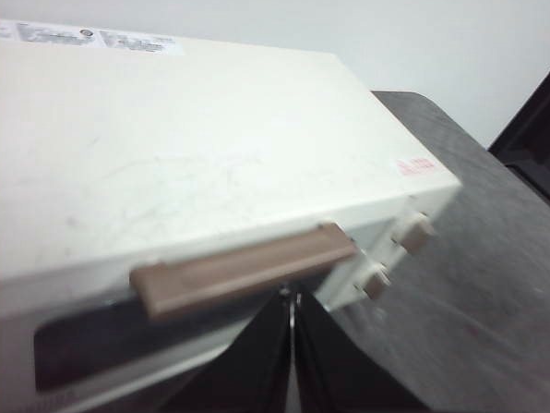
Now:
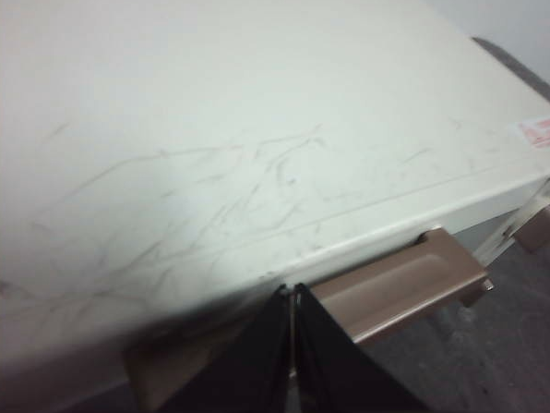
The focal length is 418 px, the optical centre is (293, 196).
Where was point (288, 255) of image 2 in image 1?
[229, 222]
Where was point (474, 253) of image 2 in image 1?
[372, 253]
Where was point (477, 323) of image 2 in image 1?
[387, 321]
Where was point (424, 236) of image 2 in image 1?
[322, 226]
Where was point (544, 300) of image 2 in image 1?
[444, 307]
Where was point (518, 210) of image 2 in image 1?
[397, 219]
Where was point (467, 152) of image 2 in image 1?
[355, 176]
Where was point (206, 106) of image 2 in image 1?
[184, 134]
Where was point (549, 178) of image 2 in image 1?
[411, 196]
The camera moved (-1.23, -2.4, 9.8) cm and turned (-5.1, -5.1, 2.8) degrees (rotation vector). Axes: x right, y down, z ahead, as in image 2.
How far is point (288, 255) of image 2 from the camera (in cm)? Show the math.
In image 1: (229, 222)
Lens distortion: small
With the camera's turn undone = (229, 222) rotated by (5.1, 5.1, -2.8) degrees = (267, 187)
Parallax in y = 187 − 255 = -68 px
Pixels from centre = 187 − 196 = -9 px
Depth = (focal length × move down − pixels from centre × move ahead) ÷ parallax = (418 × (-2.4) − (-9) × 9.8) ÷ (-68) = (-1003.2 − (-88.2)) ÷ (-68) = -915 ÷ (-68) = 13.5 cm
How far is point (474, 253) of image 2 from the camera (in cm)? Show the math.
In image 1: (372, 253)
Lens distortion: small
With the camera's turn undone = (372, 253) rotated by (5.1, 5.1, -2.8) degrees = (412, 211)
Parallax in x = 412 − 474 = -62 px
Pixels from centre = 412 − 293 = 119 px
Depth = (focal length × move right − pixels from centre × move ahead) ÷ parallax = (418 × (-1.23) − 119 × 9.8) ÷ (-62) = (-514.14 − 1166.2) ÷ (-62) = -1680.34 ÷ (-62) = 27.1 cm
